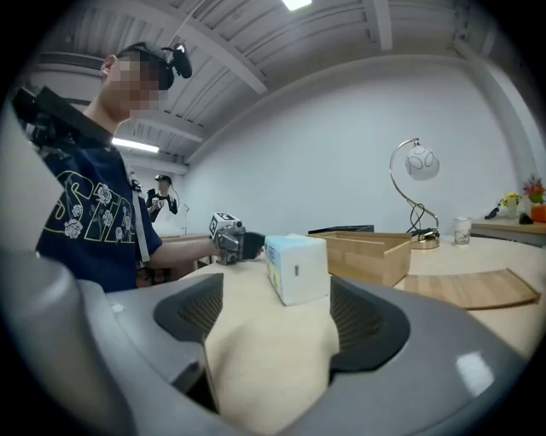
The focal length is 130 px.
For this image, determine the depth of pixel [209, 138]. Tell me briefly. 8.5 feet from the camera.
What's the distance to the pack located at [297, 268] from the camera position? Tell me briefly. Maybe 0.6 feet.
Between the pack located at [297, 268] and pixel [320, 100], what's the distance? Tell me briefly. Around 6.4 feet, point to point.
